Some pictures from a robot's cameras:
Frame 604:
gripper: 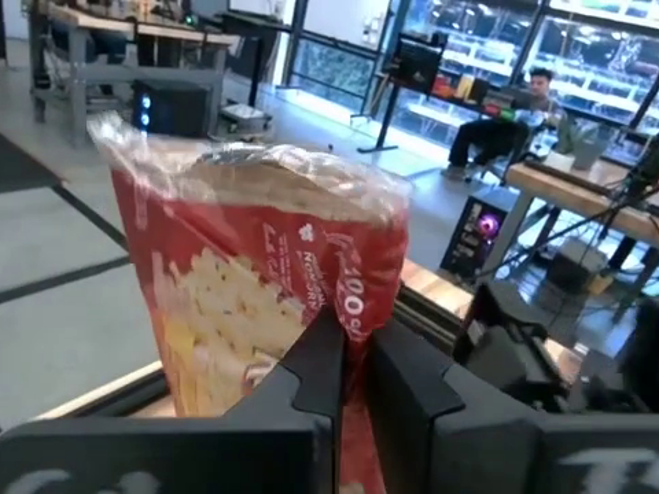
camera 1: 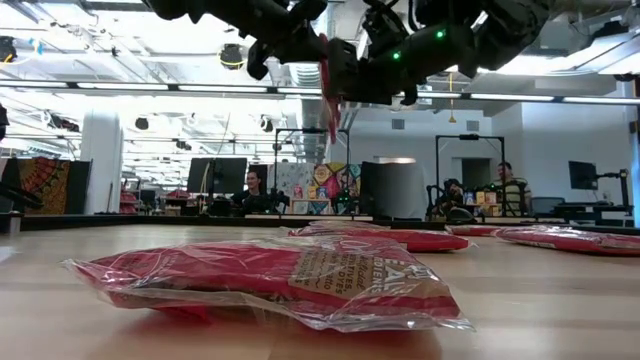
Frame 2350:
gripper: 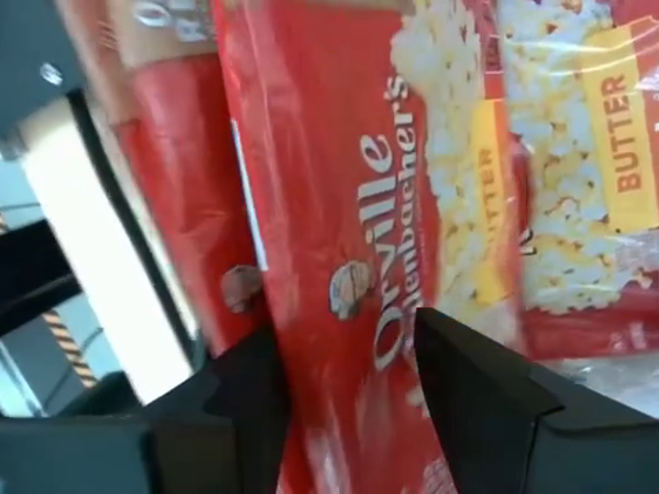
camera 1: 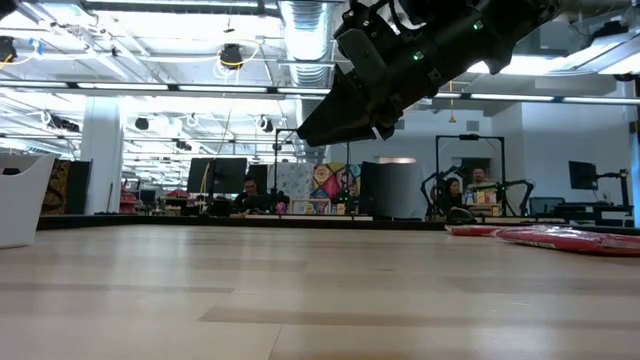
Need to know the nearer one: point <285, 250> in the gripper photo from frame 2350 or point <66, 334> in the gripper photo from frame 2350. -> Point <285, 250> in the gripper photo from frame 2350 is nearer the lens.
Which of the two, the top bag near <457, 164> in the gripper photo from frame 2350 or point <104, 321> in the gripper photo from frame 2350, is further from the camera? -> point <104, 321> in the gripper photo from frame 2350
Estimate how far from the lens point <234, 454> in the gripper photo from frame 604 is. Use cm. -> 3.5 cm or so.
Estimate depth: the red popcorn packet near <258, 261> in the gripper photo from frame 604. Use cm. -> 10.5 cm from the camera.
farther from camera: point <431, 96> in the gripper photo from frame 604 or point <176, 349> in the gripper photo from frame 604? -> My answer is point <431, 96> in the gripper photo from frame 604.
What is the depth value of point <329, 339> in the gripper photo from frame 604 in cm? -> It's roughly 8.6 cm from the lens.
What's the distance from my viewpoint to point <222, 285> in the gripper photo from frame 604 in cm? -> It's about 11.4 cm away.
